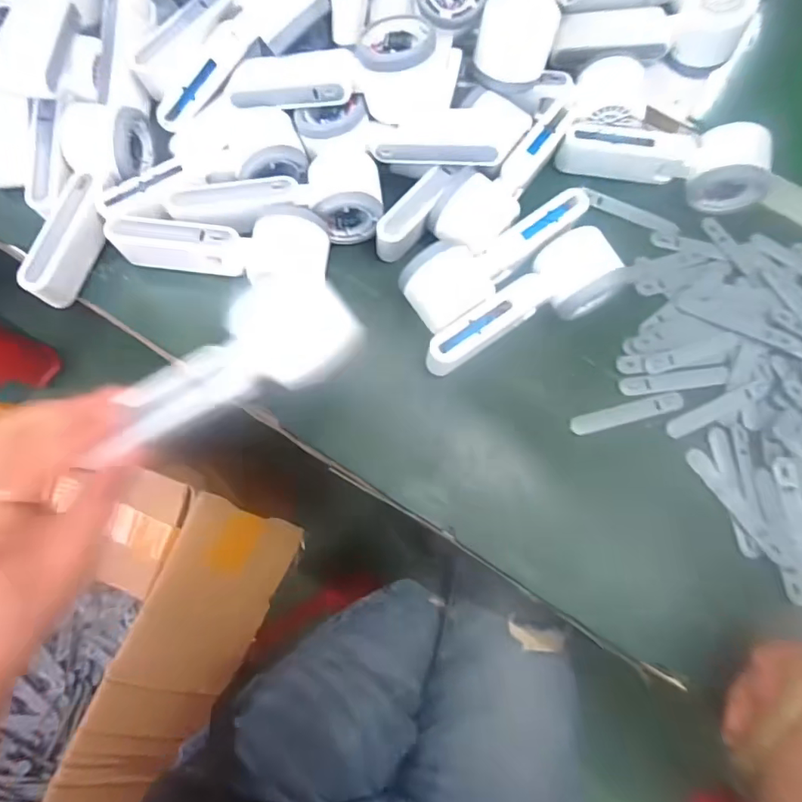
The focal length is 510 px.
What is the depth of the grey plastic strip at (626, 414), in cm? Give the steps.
Opposite edges: (569, 428), (683, 399)
Real size: about 9.3 cm
Size in the image = sqrt((683 - 569)^2 + (428 - 399)^2) = 118 px
Depth = focal length * real size / size in the image = 510 * 9.3 / 118 = 40.2 cm
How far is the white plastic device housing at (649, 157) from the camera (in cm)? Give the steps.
Opposite edges: (554, 167), (771, 167)
Real size: about 18.7 cm
Size in the image = 771 - 554 = 217 px
Depth = focal length * real size / size in the image = 510 * 18.7 / 217 = 43.9 cm
